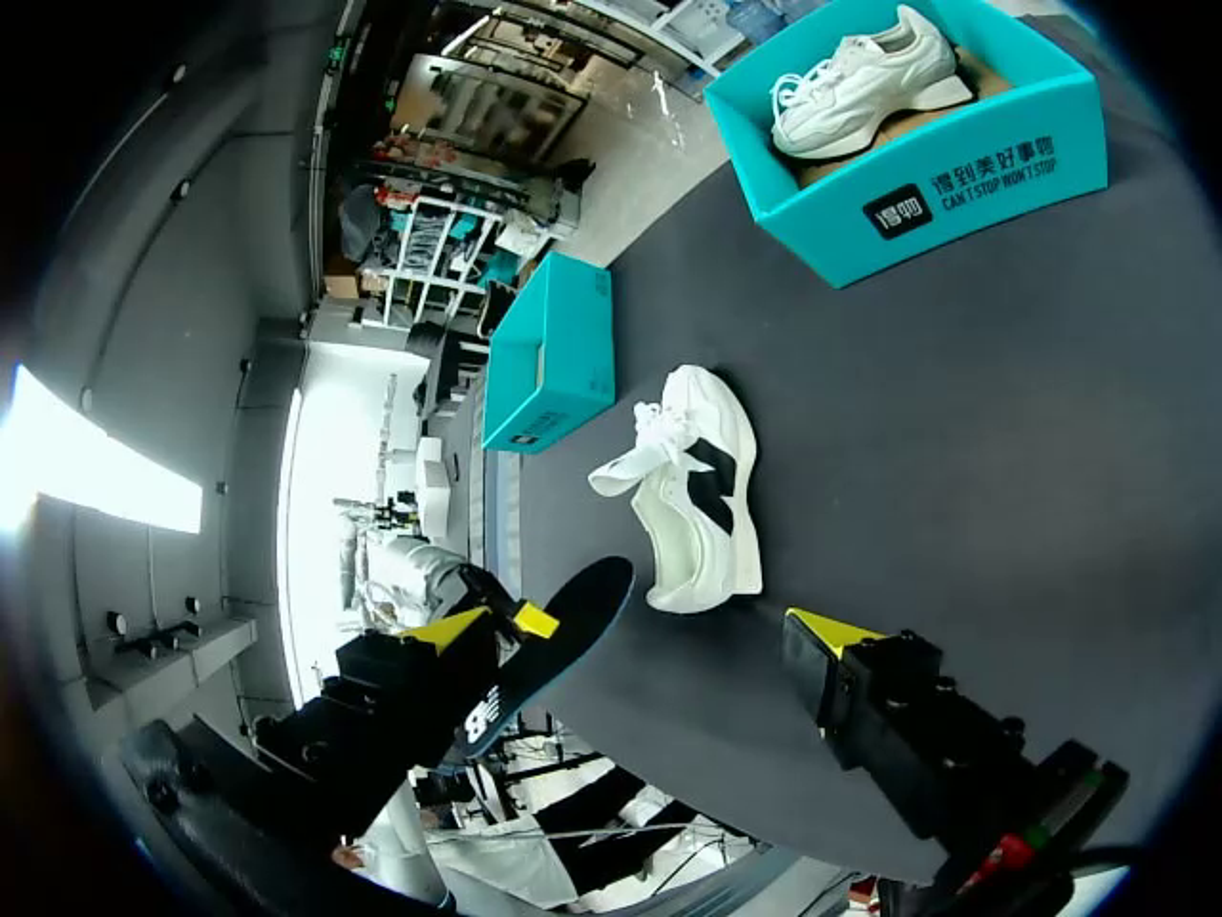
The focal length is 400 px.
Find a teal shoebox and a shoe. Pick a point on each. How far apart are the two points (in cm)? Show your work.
Teal shoebox: at (554, 352), depth ≈ 62.7 cm
Shoe: at (690, 463), depth ≈ 41.4 cm
Offset across the image ≈ 26.7 cm
Depth offset = 62.7 - 41.4 = 21.3 cm
Distance = √(offset across the image² + depth offset²) = √(26.7² + 21.3²) = 34.2 cm
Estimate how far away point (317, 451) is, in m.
3.46
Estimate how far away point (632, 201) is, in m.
2.18
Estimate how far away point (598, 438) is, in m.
0.72
